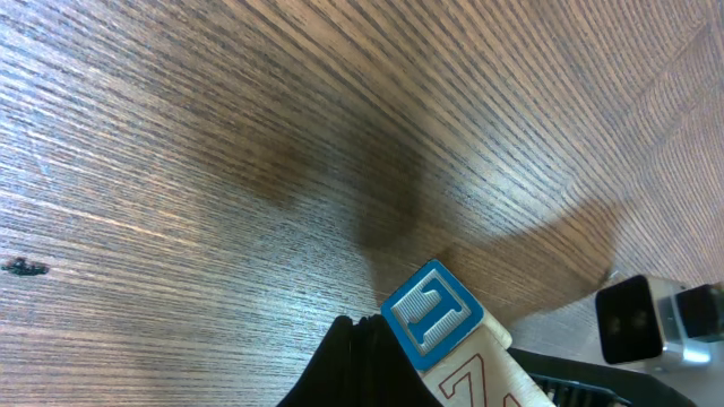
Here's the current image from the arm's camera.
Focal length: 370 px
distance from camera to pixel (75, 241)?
8.4 centimetres
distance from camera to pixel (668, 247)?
22.7 centimetres
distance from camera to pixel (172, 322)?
10.5 centimetres
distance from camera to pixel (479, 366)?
10.6 centimetres
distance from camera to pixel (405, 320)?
12.8 centimetres
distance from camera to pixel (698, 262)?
26.5 centimetres
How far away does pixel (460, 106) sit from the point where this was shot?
10.9 centimetres
